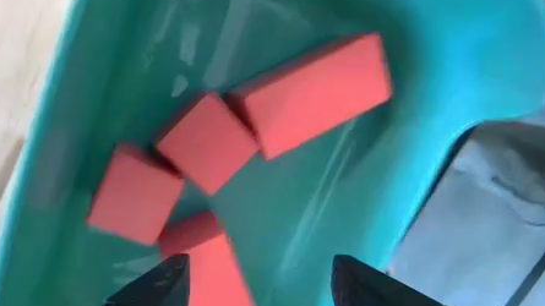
From the fingertips, the distance to the teal-green tray @ x=450, y=93 comes to 12 cm.
